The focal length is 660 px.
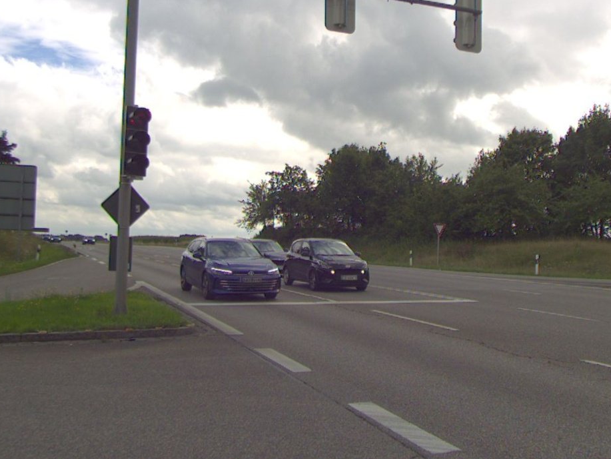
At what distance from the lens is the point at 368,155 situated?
2589 inches

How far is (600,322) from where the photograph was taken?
1194 centimetres

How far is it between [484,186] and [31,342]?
148 ft

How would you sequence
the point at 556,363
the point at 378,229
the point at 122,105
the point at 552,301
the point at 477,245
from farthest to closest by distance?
1. the point at 378,229
2. the point at 477,245
3. the point at 552,301
4. the point at 122,105
5. the point at 556,363

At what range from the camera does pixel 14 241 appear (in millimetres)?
45669

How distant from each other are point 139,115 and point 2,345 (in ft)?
13.9

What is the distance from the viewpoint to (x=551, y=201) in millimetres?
49578

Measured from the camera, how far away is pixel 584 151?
5834 cm

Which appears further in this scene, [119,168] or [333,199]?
[333,199]

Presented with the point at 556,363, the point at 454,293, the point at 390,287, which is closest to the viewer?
the point at 556,363

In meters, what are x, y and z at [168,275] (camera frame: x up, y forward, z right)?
(-1.53, 22.63, -4.73)

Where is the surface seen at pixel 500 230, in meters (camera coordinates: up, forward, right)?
(-0.10, 51.44, 15.19)

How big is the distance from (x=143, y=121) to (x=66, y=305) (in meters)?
3.27

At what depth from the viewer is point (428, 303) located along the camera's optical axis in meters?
14.6

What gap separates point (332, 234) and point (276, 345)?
5736cm

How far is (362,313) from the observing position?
12.4 m

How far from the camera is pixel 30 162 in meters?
40.8

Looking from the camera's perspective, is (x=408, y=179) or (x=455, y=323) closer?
(x=455, y=323)

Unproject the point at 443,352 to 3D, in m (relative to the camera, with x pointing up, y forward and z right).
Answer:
(-1.52, 8.45, 1.77)

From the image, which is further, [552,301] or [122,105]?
[552,301]

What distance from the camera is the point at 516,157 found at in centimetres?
6095

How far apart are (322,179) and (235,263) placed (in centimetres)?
4939

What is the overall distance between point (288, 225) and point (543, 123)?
28813mm
